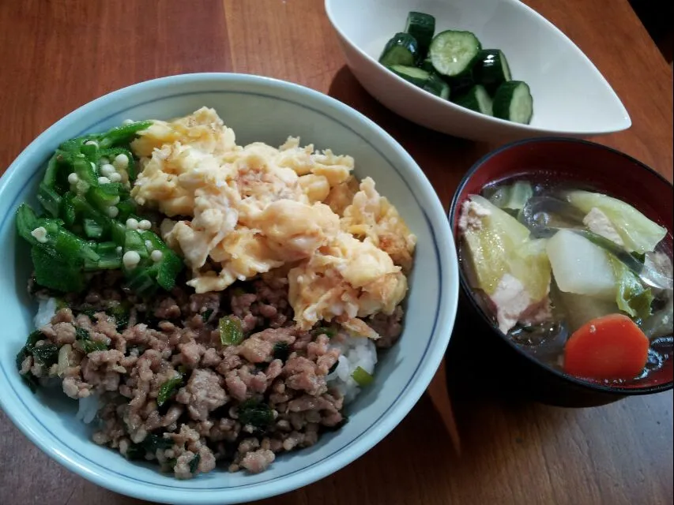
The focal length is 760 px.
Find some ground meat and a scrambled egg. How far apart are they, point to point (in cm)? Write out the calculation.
Ground meat: at (200, 373), depth ~ 25.9 cm
Scrambled egg: at (276, 218), depth ~ 28.0 cm
Difference in the image plane ~ 5.9 cm
Depth difference = 28.0 - 25.9 = 2.1 cm
Distance = sqrt(difference in the image plane**2 + depth difference**2) = sqrt(5.9**2 + 2.1**2) = 6.3 cm
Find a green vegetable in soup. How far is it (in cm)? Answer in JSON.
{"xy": [506, 252], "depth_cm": 31.8}
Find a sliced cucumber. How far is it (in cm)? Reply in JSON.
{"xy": [453, 52], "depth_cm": 38.5}
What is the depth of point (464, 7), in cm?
40.4
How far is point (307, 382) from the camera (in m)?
0.259
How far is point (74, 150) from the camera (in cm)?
27.6
